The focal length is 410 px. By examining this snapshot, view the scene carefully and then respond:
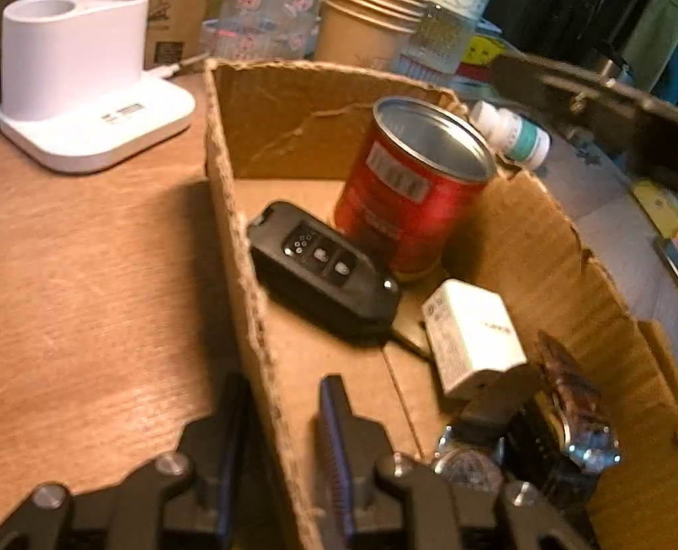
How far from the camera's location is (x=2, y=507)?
73mm

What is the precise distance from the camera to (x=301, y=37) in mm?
228

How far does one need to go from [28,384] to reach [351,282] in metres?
0.12

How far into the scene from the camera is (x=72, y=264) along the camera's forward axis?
134mm

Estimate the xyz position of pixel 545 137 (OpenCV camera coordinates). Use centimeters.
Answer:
(20.3, -13.2, 34.5)

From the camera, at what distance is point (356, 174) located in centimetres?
16.3

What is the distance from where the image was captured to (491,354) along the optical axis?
0.469 ft

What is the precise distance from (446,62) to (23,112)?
1.003ft

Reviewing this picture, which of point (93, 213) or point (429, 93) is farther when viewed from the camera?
point (429, 93)

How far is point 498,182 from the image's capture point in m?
0.17

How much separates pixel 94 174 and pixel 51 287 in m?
0.07

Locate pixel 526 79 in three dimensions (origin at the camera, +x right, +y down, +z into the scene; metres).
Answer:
(0.067, -0.067, 0.119)

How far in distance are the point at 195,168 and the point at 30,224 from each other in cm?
8.8

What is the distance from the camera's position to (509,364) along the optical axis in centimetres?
14.5

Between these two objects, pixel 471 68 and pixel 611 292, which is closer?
pixel 611 292

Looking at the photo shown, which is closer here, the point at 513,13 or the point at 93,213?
the point at 93,213

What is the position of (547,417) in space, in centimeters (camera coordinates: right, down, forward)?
(7.3, 4.7, 12.1)

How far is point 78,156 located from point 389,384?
17.0cm

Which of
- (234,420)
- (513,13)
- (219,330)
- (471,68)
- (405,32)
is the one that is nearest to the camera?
(234,420)

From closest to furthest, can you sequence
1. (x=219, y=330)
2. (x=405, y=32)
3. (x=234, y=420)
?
(x=234, y=420) → (x=219, y=330) → (x=405, y=32)

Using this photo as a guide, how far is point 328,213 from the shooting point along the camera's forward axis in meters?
0.20

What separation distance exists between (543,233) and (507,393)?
0.07 meters

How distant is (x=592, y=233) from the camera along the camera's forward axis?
1.138 feet
